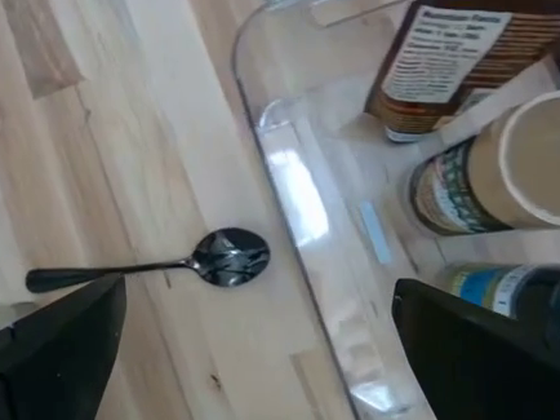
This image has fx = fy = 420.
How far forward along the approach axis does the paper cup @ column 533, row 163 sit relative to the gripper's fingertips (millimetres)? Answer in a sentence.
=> For the fingertips to be even with the paper cup @ column 533, row 163, the arm must advance 77 millimetres.
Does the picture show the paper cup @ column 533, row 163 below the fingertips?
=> No.
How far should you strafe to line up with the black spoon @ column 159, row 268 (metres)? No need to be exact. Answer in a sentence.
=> To be in line with the black spoon @ column 159, row 268, the fingertips should slide 0.05 metres left.
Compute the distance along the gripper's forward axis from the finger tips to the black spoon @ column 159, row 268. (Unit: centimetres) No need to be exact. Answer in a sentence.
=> The remaining forward travel before the fingers are even with the black spoon @ column 159, row 268 is 17 centimetres.
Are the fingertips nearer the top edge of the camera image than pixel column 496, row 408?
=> Yes.
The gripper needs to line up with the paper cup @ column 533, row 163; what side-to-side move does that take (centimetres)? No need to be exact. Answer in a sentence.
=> With respect to the gripper tips, the lateral displacement of the paper cup @ column 533, row 163 is 12 centimetres right.
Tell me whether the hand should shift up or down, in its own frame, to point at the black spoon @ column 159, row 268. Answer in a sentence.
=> In the tool frame, the vertical direction toward the black spoon @ column 159, row 268 is down.
